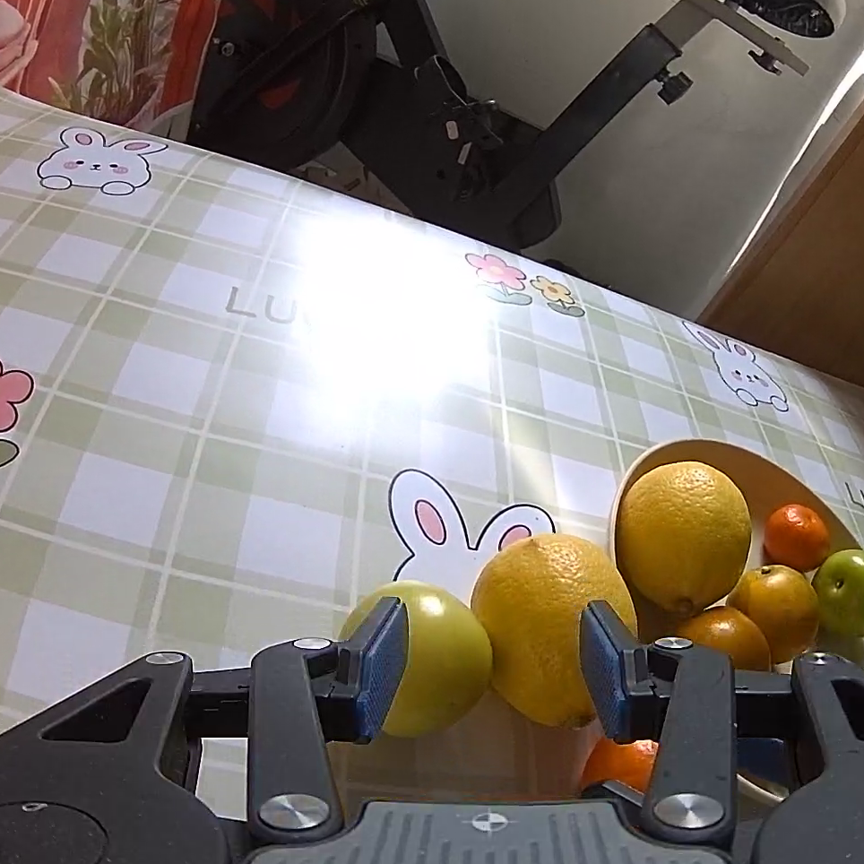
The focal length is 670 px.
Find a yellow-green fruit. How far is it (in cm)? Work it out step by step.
Position in the image: (531, 592)
Edge pixels: (507, 702), (589, 541)
Span in the image = √((589 − 507)² + (702 − 541)²) = 181 px
Real span ≈ 5.8 cm
Distance from the camera = focal length × real span ÷ span in the image = 670 × 5.8 ÷ 181 = 21.5 cm
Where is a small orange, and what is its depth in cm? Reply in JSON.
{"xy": [796, 536], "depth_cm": 31.6}
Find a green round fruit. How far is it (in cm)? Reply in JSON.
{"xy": [851, 584], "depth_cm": 29.3}
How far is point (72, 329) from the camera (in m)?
0.240
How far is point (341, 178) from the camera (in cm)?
122.6
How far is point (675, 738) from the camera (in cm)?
7.5
